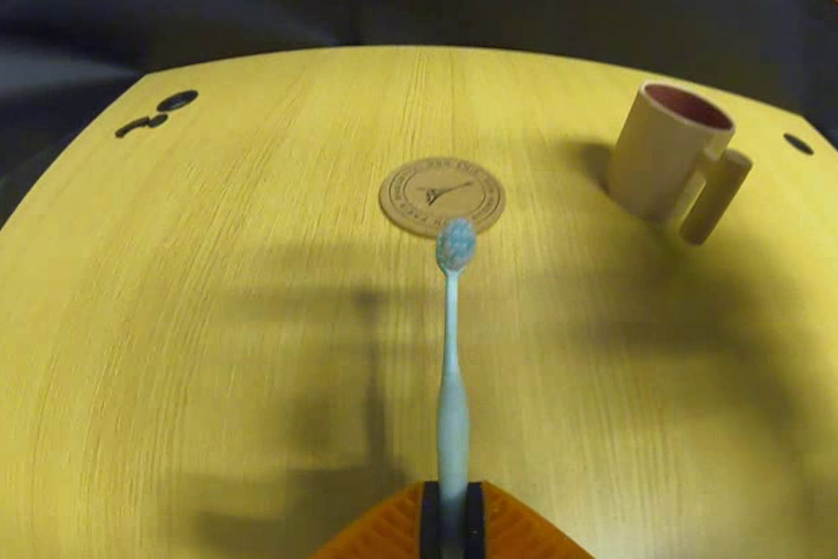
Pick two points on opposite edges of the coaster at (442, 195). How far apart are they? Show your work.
Actual size ≈ 9.2 cm
Opposite edges: (380, 205), (502, 187)
Size in the image = √((502 - 380)² + (205 - 187)²) = 123 px
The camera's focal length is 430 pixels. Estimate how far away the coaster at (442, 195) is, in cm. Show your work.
Distance = focal length · actual size / size in the image = 430 · 9.2 / 123 = 32.2 cm
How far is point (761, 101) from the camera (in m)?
0.515
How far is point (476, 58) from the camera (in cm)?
47.1
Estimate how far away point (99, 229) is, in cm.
26.4
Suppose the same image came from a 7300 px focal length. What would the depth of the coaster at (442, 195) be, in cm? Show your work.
Distance = focal length · actual size / size in the image = 7300 · 9.2 / 123 = 546.0 cm
